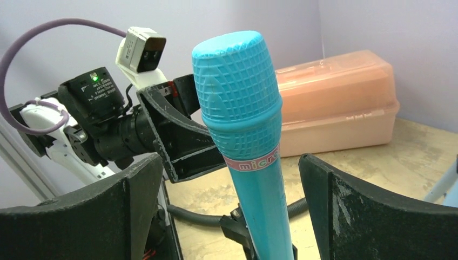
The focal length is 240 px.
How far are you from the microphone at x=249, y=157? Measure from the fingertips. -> The separation between the fingertips and the microphone at x=249, y=157 measures 2.6 centimetres.
